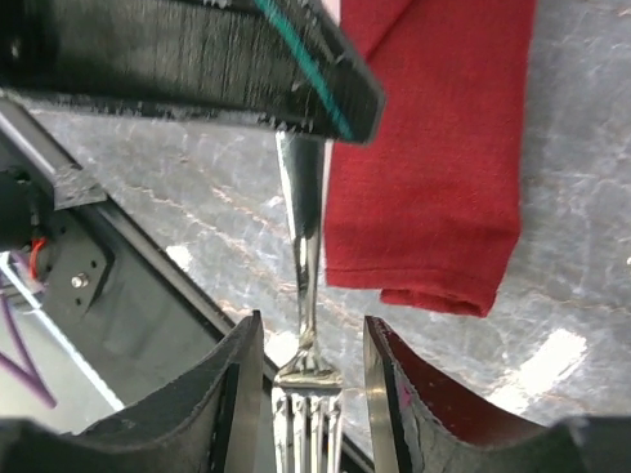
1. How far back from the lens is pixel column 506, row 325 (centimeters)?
approx. 24.2 centimeters
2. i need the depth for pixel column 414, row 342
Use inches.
approx. 10.5 inches
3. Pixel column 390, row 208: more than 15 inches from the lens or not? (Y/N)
N
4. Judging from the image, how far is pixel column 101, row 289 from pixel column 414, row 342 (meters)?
approx. 0.246 meters
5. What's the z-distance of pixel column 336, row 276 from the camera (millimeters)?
approx. 245 millimeters
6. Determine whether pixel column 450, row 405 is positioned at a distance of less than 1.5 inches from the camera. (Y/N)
N
